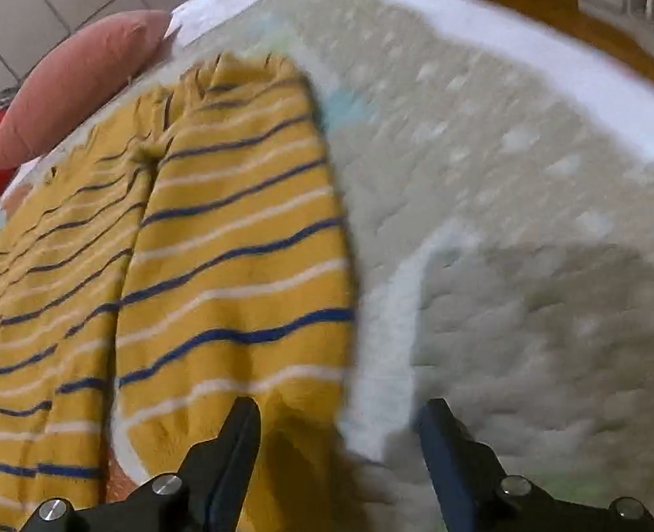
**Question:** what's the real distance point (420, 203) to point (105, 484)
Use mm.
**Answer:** Roughly 182mm.

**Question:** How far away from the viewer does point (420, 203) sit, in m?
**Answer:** Close to 0.156m.

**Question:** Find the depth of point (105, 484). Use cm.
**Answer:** Estimated at 14.0cm.

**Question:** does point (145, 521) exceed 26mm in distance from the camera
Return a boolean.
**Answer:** True

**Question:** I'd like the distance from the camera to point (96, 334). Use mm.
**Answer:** Point (96, 334) sits about 181mm away.

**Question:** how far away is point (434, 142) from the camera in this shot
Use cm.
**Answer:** The depth is 17.4cm.

